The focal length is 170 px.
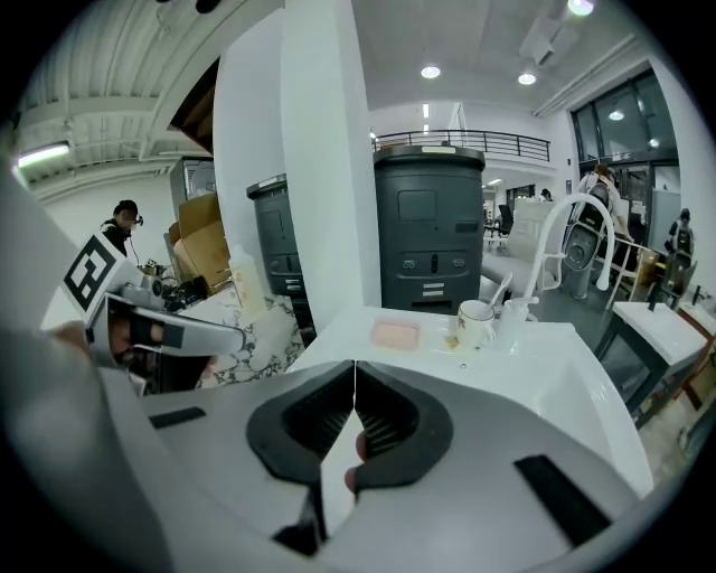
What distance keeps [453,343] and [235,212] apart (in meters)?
1.379

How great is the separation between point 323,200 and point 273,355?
54.6 cm

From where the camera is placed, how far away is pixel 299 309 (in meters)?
1.030

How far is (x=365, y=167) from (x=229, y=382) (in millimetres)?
755

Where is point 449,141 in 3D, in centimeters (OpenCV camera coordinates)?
(287.6, -437.7, 398.7)

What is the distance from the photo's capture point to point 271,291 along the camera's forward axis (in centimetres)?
107.9

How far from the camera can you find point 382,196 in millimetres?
642

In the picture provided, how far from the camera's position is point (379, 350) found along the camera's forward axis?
0.385 meters

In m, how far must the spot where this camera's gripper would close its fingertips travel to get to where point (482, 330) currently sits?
0.338

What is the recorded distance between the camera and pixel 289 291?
102.5 cm

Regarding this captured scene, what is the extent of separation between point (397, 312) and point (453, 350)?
0.588 ft

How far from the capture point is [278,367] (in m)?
0.567

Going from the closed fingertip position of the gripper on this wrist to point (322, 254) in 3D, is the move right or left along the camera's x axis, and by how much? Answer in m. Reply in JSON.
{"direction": "left", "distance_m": 0.097}

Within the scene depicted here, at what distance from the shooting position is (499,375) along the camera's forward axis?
264 millimetres

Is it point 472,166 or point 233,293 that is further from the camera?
point 233,293

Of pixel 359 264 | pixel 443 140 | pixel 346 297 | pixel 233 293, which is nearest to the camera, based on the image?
pixel 359 264

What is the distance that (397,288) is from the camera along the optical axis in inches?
30.30

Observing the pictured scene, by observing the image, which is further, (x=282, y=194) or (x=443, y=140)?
(x=443, y=140)

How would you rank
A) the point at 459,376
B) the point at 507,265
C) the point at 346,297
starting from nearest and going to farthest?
1. the point at 459,376
2. the point at 346,297
3. the point at 507,265

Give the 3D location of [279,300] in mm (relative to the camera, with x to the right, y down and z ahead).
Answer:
(-295, 73, 602)

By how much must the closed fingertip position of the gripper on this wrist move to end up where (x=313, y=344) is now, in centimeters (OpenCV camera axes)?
(-9.7, 9.8, 27.7)

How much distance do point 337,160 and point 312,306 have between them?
471 mm

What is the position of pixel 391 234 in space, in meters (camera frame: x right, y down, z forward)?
(0.143, -0.198, 0.691)

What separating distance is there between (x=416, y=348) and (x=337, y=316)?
238 mm

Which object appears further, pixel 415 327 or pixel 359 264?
pixel 359 264

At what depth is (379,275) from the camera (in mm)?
696

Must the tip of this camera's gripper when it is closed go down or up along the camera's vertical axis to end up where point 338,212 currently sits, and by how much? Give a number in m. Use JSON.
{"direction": "up", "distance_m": 0.238}
